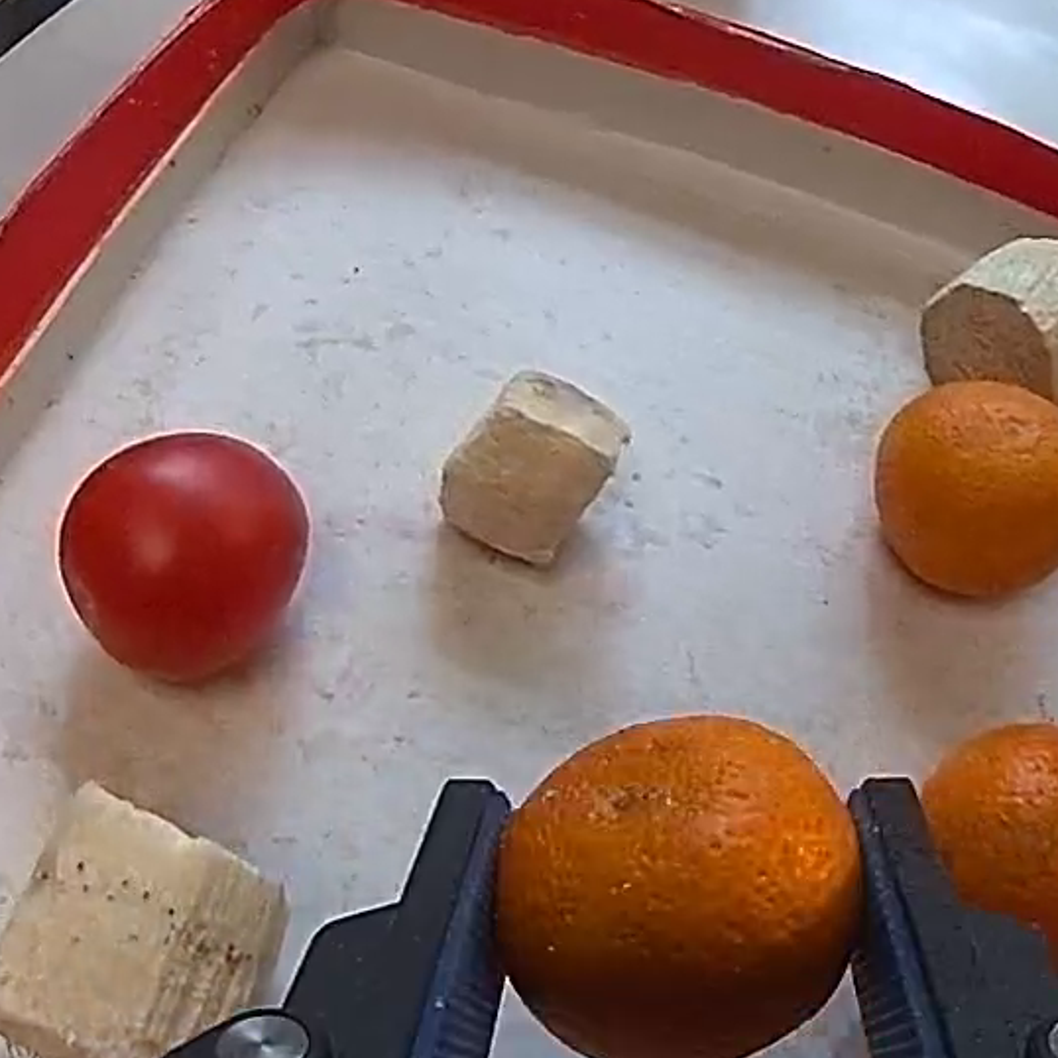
I need to know whether the beige block at column 541, row 449 is narrow enough for fingers that open to 4.6 centimetres. Is it? Return a boolean.
=> True
Give the horizontal direction the small red fruit at column 181, row 547 has to move in to be centred in the image.
=> Right.
Toward which side of the frame must the small red fruit at column 181, row 547 be moved to get to the beige block at column 541, row 449? Say left or right.
=> Right.
